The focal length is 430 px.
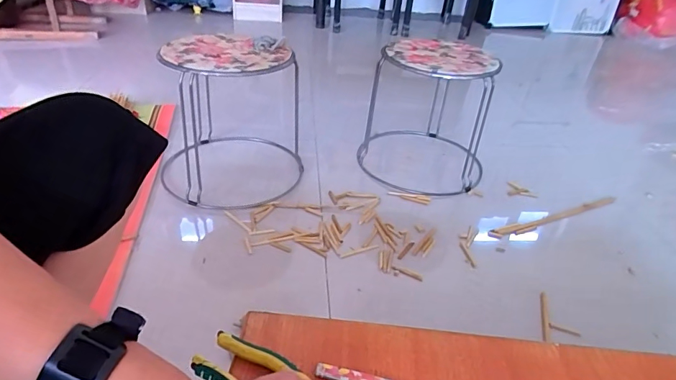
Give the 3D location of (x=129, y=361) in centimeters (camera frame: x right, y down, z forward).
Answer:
(-13.4, 11.0, 27.5)

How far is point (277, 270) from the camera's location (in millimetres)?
922

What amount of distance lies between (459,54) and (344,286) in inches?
26.23

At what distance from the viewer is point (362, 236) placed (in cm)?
94.4

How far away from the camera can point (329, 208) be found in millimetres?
1025

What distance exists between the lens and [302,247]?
903 millimetres

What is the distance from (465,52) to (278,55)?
19.14 inches

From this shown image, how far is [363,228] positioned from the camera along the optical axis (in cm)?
97.6

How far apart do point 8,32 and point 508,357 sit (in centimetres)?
235.2

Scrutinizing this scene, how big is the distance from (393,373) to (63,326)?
0.286 m

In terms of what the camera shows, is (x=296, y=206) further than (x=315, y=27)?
No

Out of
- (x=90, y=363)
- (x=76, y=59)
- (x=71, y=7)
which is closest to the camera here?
(x=90, y=363)

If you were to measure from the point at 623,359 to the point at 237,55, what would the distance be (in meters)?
0.861

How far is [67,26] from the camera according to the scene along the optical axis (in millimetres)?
2062

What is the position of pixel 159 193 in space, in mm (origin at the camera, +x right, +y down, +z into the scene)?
(-432, 10, 1033)

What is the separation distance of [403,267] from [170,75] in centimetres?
144.8

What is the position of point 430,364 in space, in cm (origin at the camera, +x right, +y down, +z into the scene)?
(9.3, 17.5, 43.0)

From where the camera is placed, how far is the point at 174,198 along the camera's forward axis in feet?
3.341

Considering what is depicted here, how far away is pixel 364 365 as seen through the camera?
42.1 centimetres

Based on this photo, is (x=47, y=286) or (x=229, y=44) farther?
(x=229, y=44)

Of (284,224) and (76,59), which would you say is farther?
(76,59)

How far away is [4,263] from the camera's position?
0.273 metres

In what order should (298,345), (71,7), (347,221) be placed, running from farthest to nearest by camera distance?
1. (71,7)
2. (347,221)
3. (298,345)
